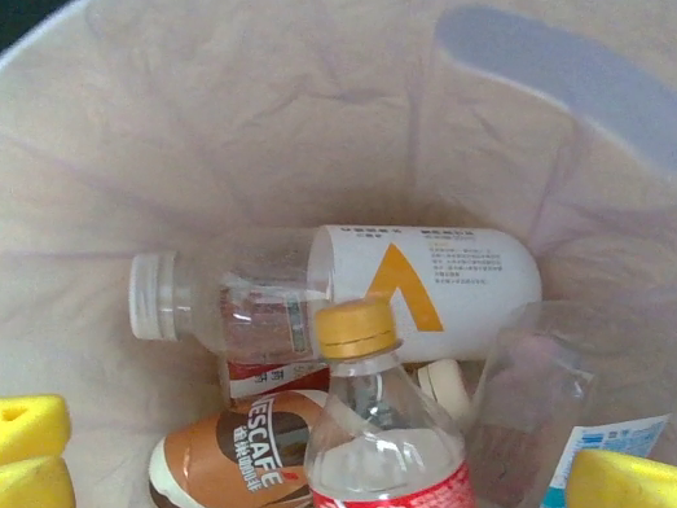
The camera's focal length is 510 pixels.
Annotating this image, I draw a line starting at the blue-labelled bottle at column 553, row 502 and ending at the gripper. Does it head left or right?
Left.
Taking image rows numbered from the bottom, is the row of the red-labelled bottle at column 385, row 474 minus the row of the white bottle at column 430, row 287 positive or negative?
Negative.
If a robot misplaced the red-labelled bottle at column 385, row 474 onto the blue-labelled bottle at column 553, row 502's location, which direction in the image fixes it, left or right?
Left.
